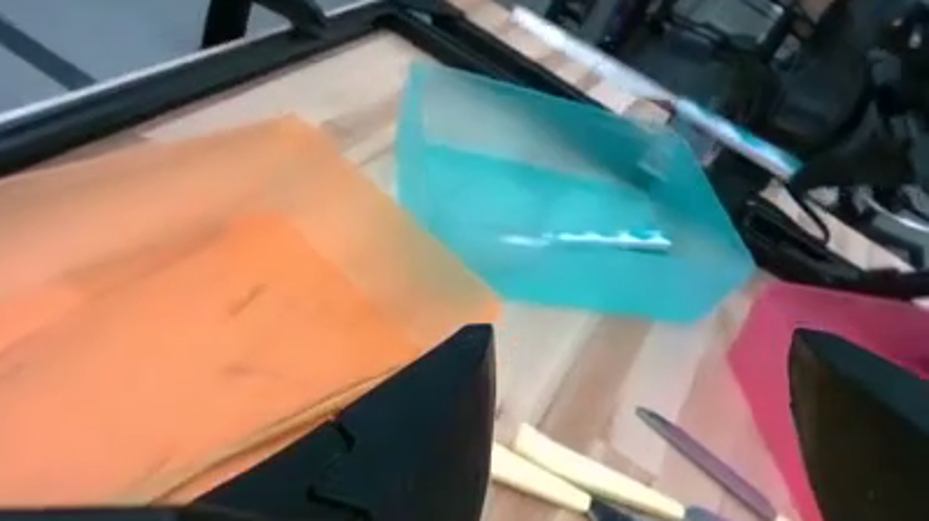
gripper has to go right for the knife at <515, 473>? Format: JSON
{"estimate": false}
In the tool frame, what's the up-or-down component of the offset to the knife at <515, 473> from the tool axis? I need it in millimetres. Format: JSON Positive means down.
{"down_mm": 210}
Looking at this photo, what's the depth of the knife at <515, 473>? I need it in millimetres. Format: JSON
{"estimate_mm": 409}
